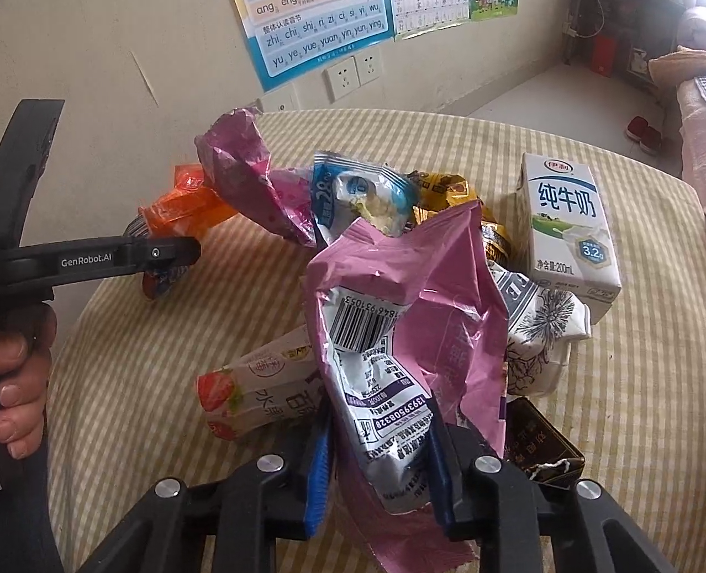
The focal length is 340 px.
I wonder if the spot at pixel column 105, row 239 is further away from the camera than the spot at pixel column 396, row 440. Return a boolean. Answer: true
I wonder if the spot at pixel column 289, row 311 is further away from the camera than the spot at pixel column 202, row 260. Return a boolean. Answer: false
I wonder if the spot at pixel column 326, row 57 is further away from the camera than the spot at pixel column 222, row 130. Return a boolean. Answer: true
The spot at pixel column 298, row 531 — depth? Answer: 58 millimeters
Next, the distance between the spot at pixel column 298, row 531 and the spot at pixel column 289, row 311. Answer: 154 millimeters
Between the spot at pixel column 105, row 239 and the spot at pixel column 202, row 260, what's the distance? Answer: 121 millimeters
